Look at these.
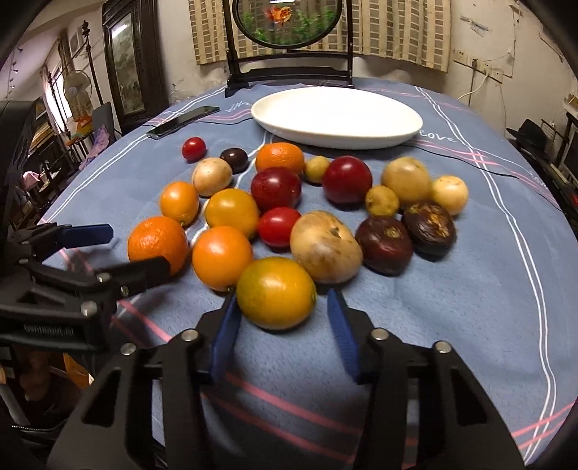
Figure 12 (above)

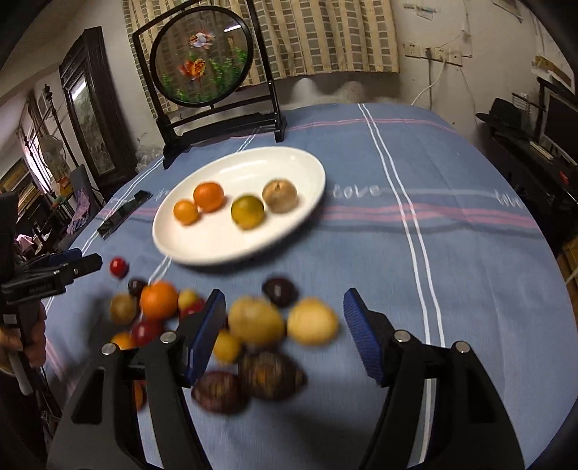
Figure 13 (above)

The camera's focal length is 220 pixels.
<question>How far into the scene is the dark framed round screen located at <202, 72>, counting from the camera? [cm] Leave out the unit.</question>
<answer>43.1</answer>
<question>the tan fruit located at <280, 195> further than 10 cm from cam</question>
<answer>yes</answer>
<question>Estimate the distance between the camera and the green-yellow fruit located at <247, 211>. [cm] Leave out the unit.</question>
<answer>25.2</answer>
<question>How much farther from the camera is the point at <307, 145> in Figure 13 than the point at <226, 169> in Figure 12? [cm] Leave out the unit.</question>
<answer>23.0</answer>
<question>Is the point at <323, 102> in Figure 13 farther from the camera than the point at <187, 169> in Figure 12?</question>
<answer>yes</answer>
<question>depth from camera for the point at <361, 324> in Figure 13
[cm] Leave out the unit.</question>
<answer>8.8</answer>
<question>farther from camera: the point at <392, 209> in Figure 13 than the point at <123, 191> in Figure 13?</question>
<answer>no</answer>
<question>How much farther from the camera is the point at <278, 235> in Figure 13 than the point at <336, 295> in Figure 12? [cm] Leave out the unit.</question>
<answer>10.9</answer>
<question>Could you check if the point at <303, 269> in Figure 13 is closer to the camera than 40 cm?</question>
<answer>yes</answer>
